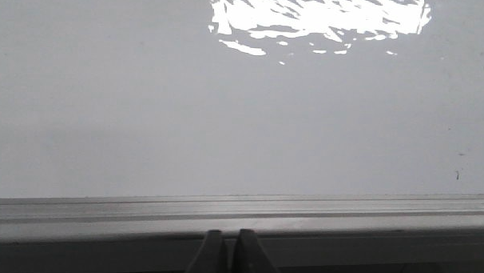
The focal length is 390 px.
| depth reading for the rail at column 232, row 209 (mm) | 185 |
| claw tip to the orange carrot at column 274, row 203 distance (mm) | Can't see any orange carrot. |
